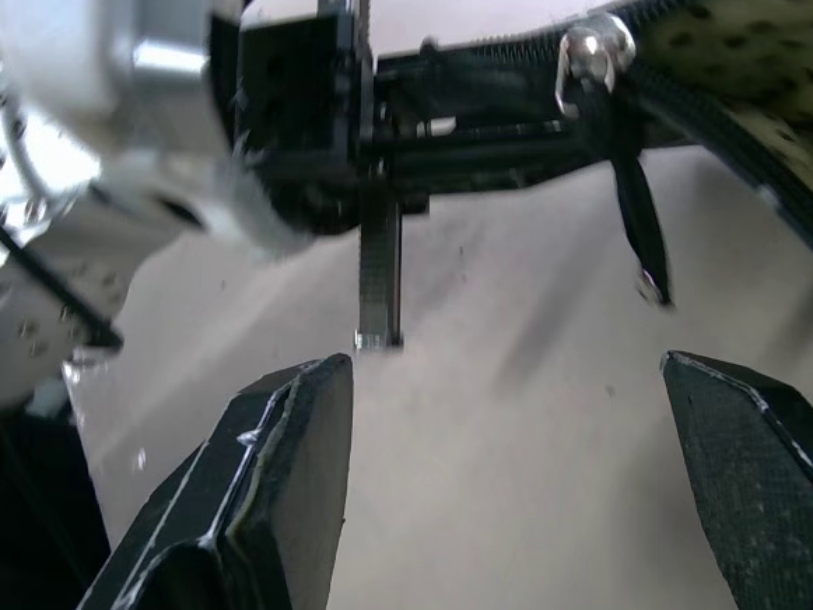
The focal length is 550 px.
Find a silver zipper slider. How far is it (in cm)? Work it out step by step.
Location: (610, 46)
Edges: (566, 33), (611, 92)
Apparent size = sqrt((611 - 566)**2 + (92 - 33)**2) = 74 px
Physical size ~ 1.4 cm
Depth = focal length * physical size / apparent size = 550 * 1.4 / 74 = 10.4 cm
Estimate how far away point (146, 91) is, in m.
0.10
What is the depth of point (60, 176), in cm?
15.7
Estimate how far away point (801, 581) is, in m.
0.06
